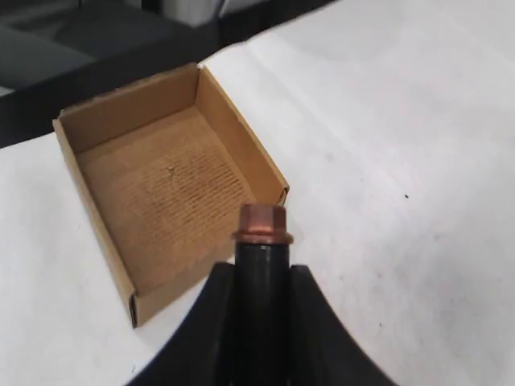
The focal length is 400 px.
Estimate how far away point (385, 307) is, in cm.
29.2
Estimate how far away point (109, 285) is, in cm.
27.3
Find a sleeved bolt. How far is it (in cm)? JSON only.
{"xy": [262, 229], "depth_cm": 11.2}
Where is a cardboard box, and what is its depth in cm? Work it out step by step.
Pixel: (161, 184)
Endpoints: (92, 222), (266, 151)
Apparent size = √((266 - 92)² + (222 - 151)²) = 188 px
Physical size ≈ 14.0 cm
Depth = focal length × physical size / apparent size = 400 × 14.0 / 188 = 29.8 cm
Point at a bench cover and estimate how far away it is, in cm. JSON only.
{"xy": [403, 121], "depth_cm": 43.7}
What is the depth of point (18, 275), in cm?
26.8
